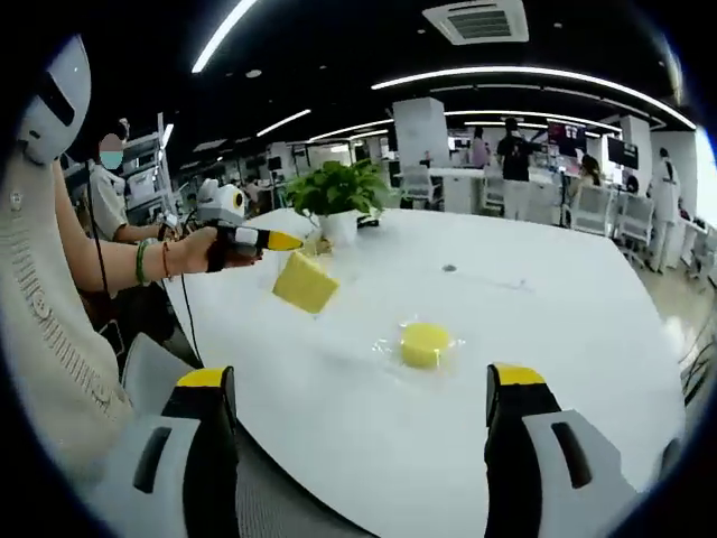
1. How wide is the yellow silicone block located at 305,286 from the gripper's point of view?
8.3 cm
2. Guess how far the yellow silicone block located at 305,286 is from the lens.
It's 35.4 cm away.
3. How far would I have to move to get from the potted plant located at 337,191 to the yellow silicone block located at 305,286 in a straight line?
Straight line: 51.5 cm.
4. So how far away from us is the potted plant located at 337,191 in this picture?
Estimated at 78.2 cm.
